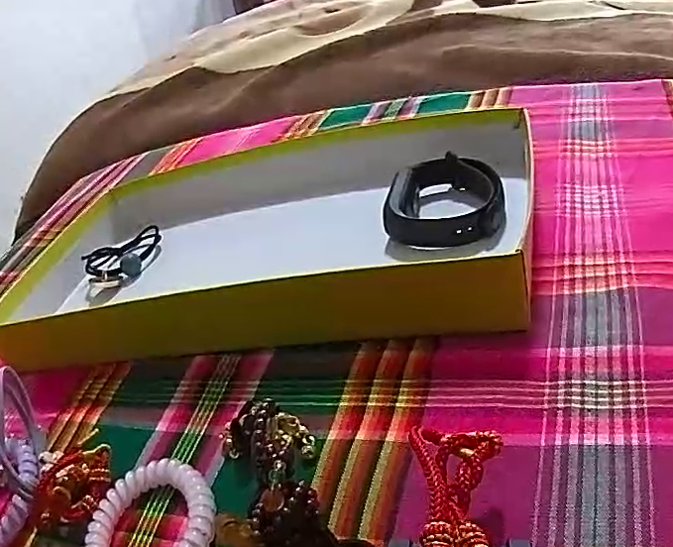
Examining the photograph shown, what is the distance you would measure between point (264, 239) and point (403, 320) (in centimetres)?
13.1

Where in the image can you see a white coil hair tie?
(151, 535)

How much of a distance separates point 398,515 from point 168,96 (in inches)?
36.02

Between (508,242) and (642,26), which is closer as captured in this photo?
(508,242)

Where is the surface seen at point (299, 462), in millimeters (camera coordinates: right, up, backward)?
(-13, -60, -191)

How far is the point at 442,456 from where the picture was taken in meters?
0.15

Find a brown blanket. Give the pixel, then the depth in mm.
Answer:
(607, 30), 772 mm

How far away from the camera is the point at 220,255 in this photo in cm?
33.0

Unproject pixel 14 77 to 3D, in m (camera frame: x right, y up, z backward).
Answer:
(-1.000, 0.642, -1.628)

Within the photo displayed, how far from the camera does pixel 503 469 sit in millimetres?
165

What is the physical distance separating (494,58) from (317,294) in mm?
637

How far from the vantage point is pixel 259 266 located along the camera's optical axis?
30.7cm

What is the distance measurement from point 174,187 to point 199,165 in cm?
2.4

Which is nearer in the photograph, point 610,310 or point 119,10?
point 610,310

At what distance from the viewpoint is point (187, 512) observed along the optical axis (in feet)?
0.62

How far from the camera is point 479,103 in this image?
42.6 centimetres

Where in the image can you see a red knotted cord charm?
[453,466]

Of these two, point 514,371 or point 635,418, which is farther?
point 514,371

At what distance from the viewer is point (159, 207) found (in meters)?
0.40

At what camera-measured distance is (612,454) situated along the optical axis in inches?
6.17
